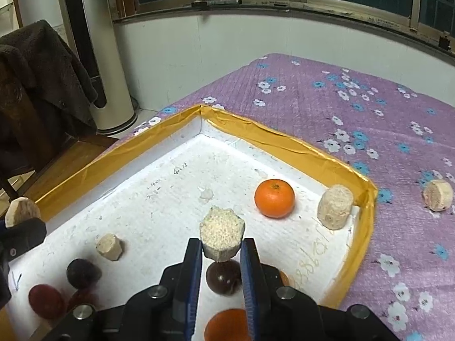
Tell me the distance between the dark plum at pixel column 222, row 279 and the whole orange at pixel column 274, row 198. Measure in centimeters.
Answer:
Roughly 7.8 cm.
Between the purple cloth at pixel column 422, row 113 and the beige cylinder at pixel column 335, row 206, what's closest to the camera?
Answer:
The nearer one is the beige cylinder.
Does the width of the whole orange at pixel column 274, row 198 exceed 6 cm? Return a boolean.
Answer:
False
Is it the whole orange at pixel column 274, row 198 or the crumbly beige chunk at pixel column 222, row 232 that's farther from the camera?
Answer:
Farther: the whole orange
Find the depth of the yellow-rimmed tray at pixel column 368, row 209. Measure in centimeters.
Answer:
16.6 cm from the camera.
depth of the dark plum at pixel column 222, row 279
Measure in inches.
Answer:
Estimated at 6.1 in.
